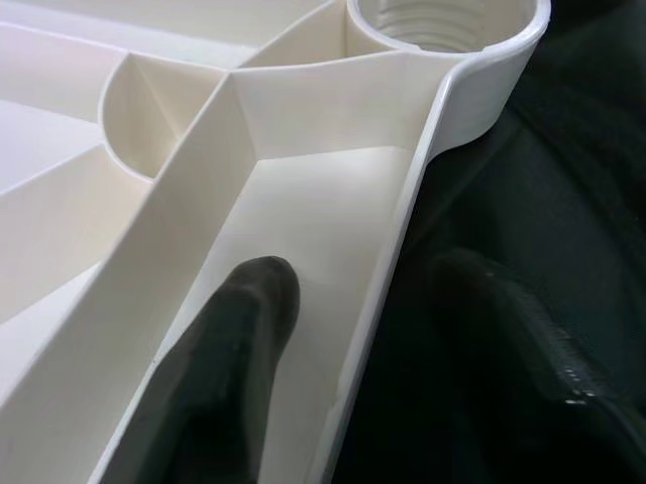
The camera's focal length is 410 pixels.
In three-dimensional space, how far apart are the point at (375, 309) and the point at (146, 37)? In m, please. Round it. In the real scene, the point at (375, 309) and the point at (146, 37) are separated by 0.17 m, point to point.
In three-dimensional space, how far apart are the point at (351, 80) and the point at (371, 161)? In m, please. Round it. In the real scene, the point at (351, 80) and the point at (371, 161) are separated by 0.03 m, point to point.
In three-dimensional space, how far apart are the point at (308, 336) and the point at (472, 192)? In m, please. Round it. In the real scene, the point at (308, 336) and the point at (472, 192) are separated by 0.07 m, point to point.
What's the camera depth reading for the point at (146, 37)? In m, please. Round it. The point at (146, 37) appears at a camera distance of 0.18 m.
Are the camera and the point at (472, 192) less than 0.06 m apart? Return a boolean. False
